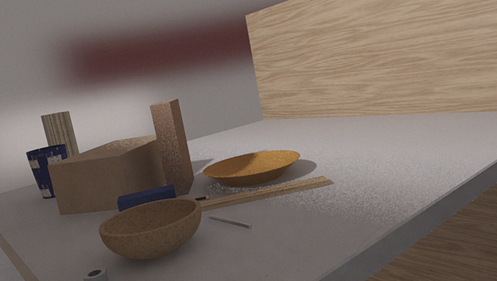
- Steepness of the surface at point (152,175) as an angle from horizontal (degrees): 90
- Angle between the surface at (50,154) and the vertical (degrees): 3
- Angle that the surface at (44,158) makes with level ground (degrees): 87
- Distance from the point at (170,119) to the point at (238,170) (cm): 15.7
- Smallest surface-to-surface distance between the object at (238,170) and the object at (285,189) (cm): 2.5
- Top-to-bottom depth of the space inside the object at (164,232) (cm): 3.2
